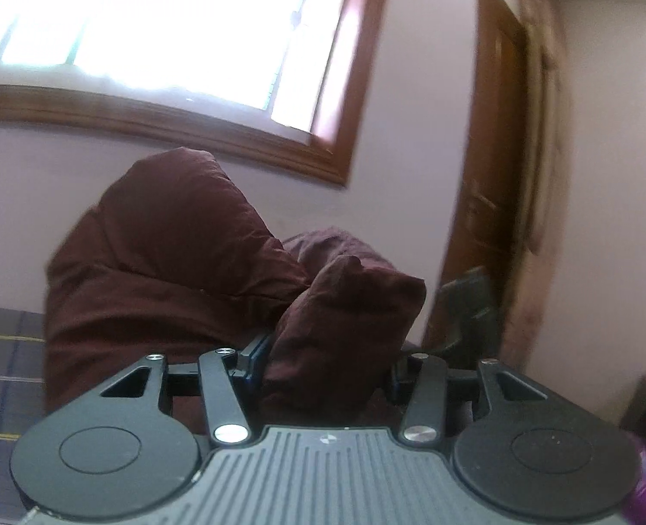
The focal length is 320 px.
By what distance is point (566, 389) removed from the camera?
1.070m

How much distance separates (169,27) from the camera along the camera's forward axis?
499mm

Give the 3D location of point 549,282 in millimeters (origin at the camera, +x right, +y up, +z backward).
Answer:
(1071, -100, -1232)

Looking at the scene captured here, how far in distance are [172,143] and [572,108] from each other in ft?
5.967

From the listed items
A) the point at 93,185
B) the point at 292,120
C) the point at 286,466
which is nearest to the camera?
the point at 286,466

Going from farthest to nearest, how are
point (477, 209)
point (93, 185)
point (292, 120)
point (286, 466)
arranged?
point (477, 209) → point (292, 120) → point (93, 185) → point (286, 466)

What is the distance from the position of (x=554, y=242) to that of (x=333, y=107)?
3.972ft

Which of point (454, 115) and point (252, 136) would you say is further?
point (454, 115)

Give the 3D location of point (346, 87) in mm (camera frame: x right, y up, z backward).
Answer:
(53, 411, -670)

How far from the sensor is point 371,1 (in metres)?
0.643

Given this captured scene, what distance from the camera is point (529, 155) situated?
3.762 feet

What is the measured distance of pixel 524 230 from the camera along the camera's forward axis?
3.825 ft

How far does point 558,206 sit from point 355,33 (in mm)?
1181

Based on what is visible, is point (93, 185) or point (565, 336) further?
point (565, 336)

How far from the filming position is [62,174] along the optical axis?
1.433 ft

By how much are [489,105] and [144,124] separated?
1186 mm

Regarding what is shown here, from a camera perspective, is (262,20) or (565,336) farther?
(565,336)

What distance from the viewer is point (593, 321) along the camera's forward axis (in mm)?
1031

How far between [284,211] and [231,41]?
0.429 m

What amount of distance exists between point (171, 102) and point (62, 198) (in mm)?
290

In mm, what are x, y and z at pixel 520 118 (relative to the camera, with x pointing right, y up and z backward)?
(918, 669, -1170)

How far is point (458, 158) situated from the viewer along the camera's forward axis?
970mm

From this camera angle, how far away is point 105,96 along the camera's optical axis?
434 millimetres
